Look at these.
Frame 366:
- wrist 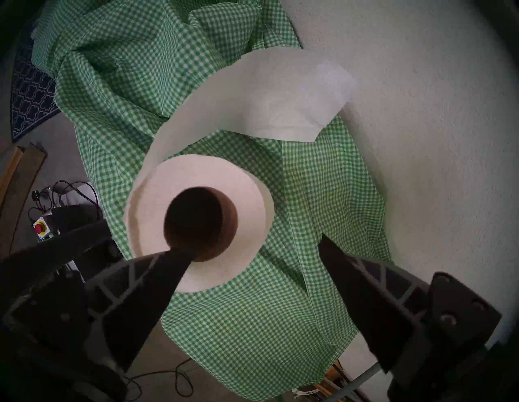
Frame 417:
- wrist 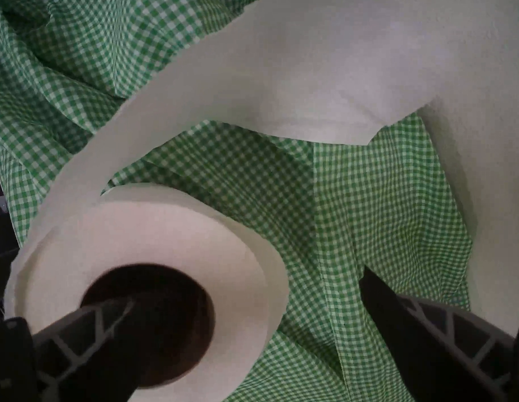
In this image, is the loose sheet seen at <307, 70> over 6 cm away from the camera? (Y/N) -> Y
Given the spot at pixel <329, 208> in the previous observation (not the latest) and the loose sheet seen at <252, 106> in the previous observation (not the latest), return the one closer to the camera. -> loose sheet seen at <252, 106> in the previous observation (not the latest)
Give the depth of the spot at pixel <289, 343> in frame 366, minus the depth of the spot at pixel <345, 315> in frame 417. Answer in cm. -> 6.3
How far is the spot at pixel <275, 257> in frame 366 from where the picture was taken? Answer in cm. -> 24.6
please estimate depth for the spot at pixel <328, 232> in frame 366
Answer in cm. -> 27.1
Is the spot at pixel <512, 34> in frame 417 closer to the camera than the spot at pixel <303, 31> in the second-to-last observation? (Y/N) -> Y
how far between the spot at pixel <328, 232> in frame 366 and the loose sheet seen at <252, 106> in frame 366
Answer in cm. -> 19.3
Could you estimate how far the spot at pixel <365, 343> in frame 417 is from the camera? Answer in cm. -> 21.3
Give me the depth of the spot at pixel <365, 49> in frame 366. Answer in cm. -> 21.8
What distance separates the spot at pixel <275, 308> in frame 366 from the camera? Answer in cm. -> 26.2
